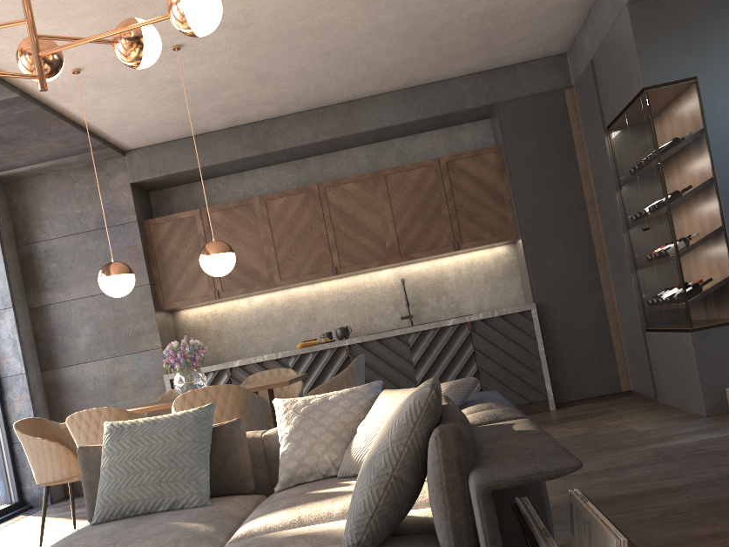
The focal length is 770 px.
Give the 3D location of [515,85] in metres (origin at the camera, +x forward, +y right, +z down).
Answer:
(6.98, 1.33, -1.64)

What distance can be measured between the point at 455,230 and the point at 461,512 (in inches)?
213

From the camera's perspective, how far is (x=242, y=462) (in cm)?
333

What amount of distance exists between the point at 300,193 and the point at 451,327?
1.87 m

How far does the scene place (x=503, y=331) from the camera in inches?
266

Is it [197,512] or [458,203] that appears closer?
[197,512]

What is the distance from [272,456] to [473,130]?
4.82 meters

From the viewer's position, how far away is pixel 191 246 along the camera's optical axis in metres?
7.25

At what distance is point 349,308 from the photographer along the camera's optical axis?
24.4 feet

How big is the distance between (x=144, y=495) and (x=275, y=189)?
479 cm

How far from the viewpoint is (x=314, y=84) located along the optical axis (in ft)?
21.2

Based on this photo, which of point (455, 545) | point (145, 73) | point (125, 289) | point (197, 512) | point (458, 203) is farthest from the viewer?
point (458, 203)

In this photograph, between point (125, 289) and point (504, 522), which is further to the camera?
point (125, 289)

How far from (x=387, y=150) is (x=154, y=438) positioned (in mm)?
4804

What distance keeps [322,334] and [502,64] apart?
9.46ft

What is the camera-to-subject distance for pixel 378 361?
6.82 meters

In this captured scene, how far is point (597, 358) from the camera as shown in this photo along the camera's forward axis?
6745mm

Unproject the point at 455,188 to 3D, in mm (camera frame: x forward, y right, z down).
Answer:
(7103, 822, -764)

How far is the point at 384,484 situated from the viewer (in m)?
1.94

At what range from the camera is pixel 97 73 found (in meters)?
5.37

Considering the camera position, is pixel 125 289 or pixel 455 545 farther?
pixel 125 289

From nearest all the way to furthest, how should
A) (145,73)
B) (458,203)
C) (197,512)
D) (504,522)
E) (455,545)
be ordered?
(455,545)
(504,522)
(197,512)
(145,73)
(458,203)

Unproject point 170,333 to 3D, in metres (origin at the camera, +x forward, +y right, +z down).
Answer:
(7.38, -1.88, 0.58)
